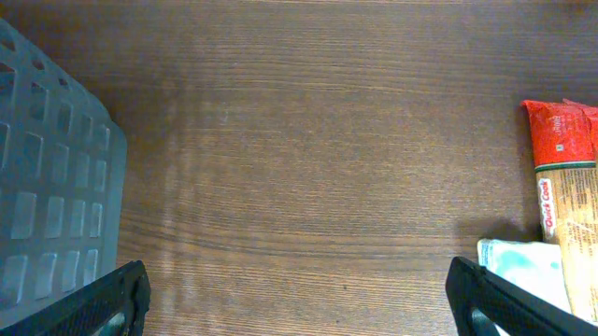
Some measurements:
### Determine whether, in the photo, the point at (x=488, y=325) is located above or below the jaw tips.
below

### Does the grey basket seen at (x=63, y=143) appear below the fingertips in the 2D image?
no

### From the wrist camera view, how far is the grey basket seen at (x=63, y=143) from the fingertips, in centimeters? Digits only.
21.5

